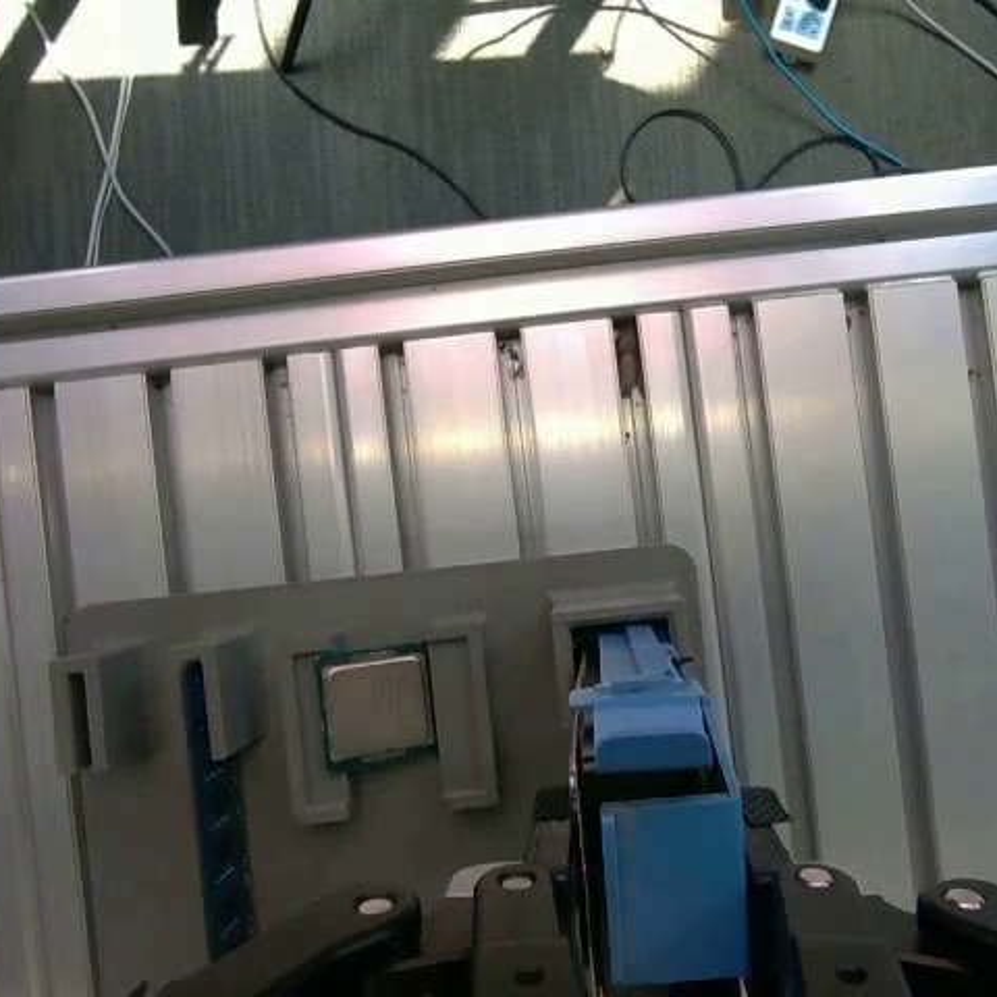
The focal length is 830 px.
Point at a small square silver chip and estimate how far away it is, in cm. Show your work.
Position in the image: (374, 696)
Edge pixels: (325, 713), (426, 701)
Size in pixels = √((426 − 325)² + (713 − 701)²) = 102 px
Real size ≈ 3.2 cm
Depth = focal length × real size / size in pixels = 830 × 3.2 / 102 = 26.0 cm
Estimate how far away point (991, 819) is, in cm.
28.0
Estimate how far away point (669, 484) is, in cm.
28.1
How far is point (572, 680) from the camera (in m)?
0.23
